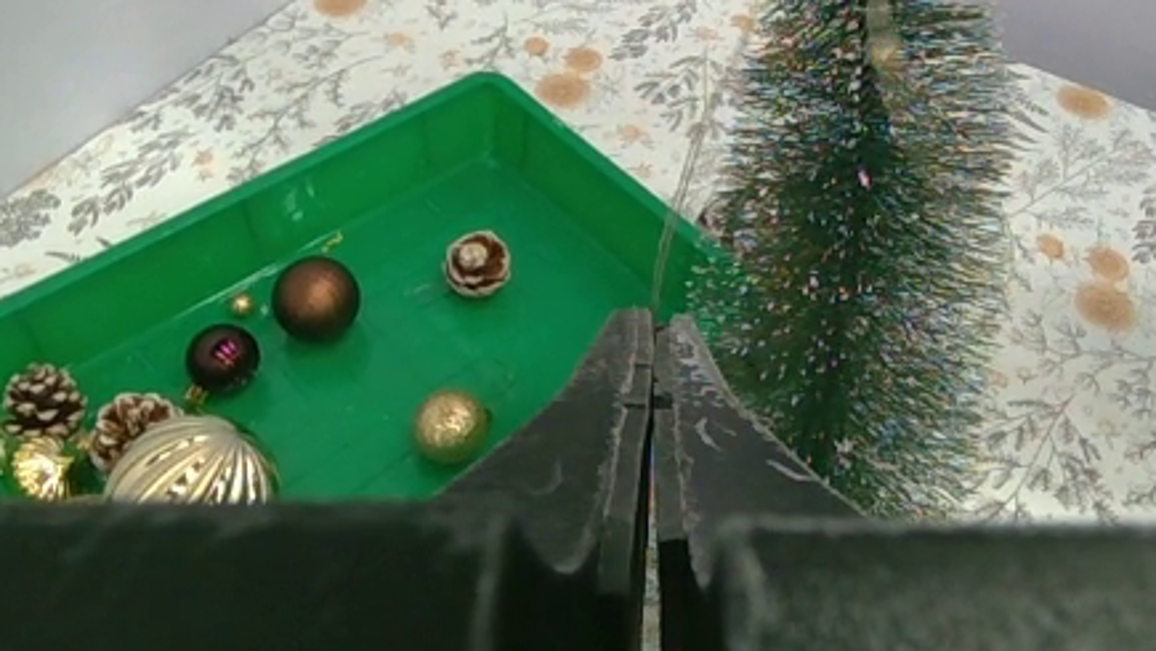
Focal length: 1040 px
The width across the glittery gold ball @ (455, 423) works out to 0.037 metres.
As the crow flies, the glittery gold ball @ (455, 423) to the gold ribbed bauble @ (190, 461) is 0.125 metres.
